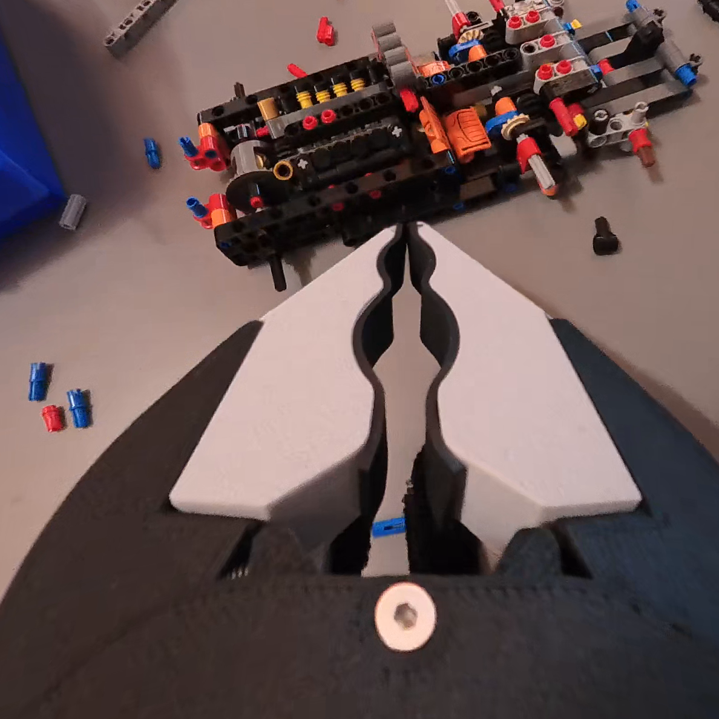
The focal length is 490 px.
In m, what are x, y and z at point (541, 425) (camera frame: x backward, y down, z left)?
(-0.074, 0.009, -0.028)

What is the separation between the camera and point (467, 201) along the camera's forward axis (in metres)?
0.197

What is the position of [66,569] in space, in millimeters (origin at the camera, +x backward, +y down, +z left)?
(-66, 23, 33)

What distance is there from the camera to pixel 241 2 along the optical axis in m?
0.261

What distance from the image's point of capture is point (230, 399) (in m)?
0.083

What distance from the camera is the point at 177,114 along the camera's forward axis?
251 mm

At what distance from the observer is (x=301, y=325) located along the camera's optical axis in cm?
9.6

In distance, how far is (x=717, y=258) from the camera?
178 mm

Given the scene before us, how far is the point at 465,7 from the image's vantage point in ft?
0.750

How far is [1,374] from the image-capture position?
236 millimetres

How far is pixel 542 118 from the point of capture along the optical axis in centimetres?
17.8

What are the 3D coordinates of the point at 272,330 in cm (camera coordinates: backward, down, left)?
(-9.5, -0.7, 1.6)

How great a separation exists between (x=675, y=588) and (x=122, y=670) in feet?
0.189
